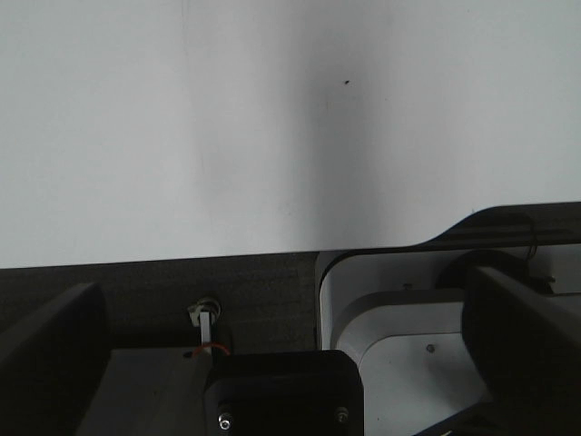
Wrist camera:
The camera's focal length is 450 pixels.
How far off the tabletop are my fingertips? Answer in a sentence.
I'd estimate 17.5cm.

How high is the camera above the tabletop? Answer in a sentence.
The camera is at 28.8cm.

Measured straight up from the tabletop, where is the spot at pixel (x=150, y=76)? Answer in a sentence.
It's 0.0cm up.

